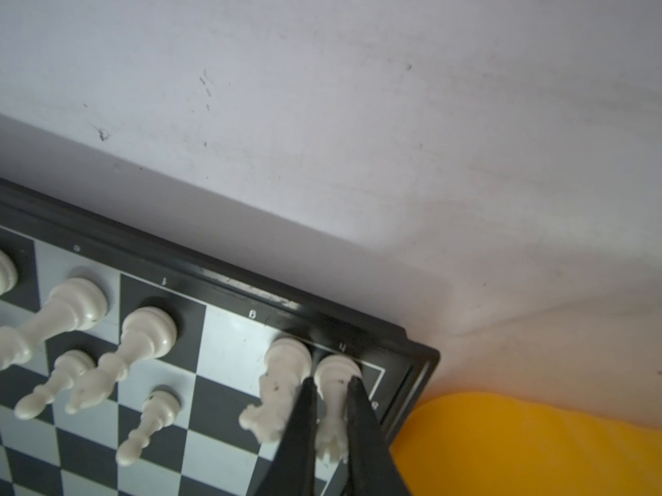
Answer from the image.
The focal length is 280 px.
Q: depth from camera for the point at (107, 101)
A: around 10.3 cm
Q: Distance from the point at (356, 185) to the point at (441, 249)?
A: around 4.0 cm
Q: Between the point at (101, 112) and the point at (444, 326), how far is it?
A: around 16.0 cm
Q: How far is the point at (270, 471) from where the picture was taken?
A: around 6.1 cm
